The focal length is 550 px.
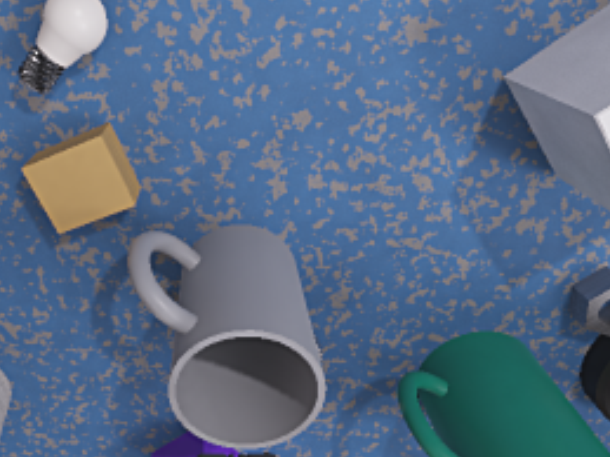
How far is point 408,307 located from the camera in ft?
1.113

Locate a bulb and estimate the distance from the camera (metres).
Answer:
(64, 36), 0.223 metres

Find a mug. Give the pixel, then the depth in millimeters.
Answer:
(224, 305), 230 millimeters

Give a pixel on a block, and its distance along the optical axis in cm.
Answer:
(83, 177), 25.1 cm

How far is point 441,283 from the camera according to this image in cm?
33.5

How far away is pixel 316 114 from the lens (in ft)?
0.923

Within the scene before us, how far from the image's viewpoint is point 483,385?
12.42 inches

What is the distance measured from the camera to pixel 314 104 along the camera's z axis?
0.279 m
